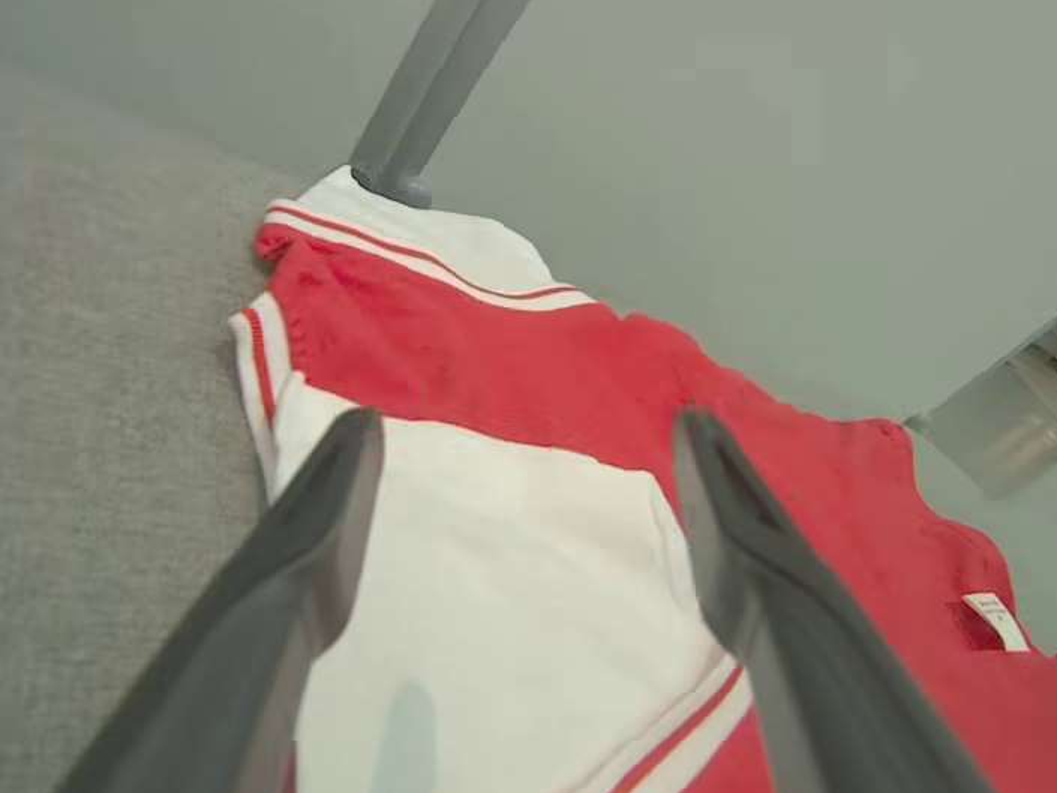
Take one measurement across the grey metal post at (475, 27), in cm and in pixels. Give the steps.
Actual size: about 6.1 cm
Endpoints: (432, 4), (501, 41)
Size in the image = sqrt((501 - 432)^2 + (41 - 4)^2) = 78 px
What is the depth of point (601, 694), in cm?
17.8
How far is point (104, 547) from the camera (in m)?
0.147
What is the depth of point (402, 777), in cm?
14.2
